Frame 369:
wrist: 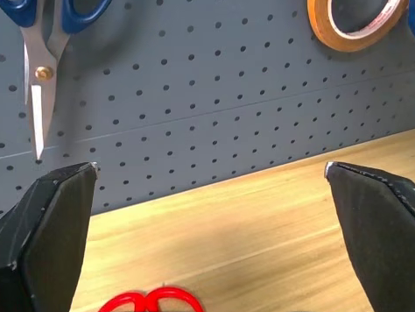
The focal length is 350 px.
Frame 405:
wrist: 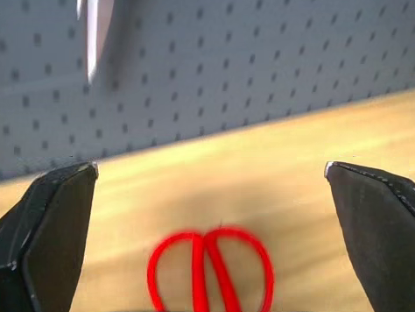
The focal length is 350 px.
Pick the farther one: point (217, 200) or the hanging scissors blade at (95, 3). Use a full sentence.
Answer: Between point (217, 200) and the hanging scissors blade at (95, 3), the more distant from the lens is point (217, 200).
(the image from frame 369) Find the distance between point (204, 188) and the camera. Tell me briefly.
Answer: The distance between the lens and point (204, 188) is 38.5 cm.
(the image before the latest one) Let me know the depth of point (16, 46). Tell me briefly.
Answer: The camera depth at point (16, 46) is 23.5 cm.
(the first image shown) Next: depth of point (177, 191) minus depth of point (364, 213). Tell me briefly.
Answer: The extra depth of point (177, 191) over point (364, 213) is 29.4 cm.
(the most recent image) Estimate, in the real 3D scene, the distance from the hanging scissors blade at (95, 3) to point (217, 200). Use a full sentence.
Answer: As the crow flies, the hanging scissors blade at (95, 3) to point (217, 200) is 17.8 cm.
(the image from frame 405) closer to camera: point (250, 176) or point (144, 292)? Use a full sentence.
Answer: Point (250, 176) and point (144, 292) differ in depth, and the closer of them is point (144, 292).
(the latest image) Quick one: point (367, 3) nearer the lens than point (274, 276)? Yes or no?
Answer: no
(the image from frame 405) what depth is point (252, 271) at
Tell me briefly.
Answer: Point (252, 271) is at a depth of 25.4 cm.
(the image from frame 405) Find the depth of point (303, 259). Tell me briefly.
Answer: The depth of point (303, 259) is 26.0 cm.
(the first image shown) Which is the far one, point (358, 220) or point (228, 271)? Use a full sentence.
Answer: Between point (358, 220) and point (228, 271), the one lying at greater depth is point (228, 271).
